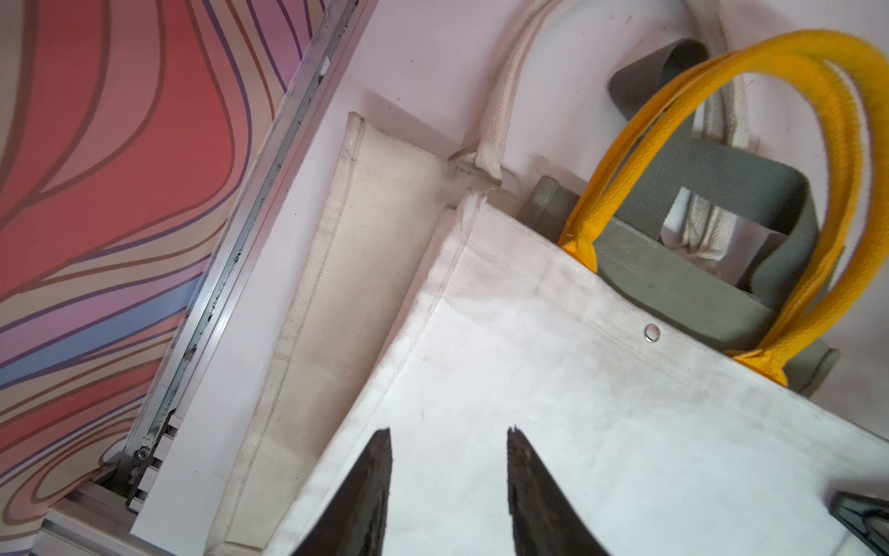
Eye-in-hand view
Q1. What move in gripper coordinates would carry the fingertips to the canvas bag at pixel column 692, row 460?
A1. It's 6.1 in to the right, 3.9 in down and 2.5 in forward.

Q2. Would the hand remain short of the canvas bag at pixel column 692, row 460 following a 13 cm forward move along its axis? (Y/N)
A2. N.

